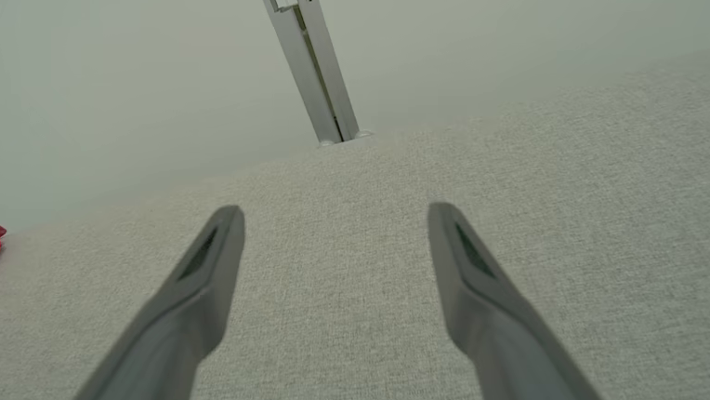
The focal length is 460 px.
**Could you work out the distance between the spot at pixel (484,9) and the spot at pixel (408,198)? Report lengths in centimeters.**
44.8

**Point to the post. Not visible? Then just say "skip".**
(292,6)

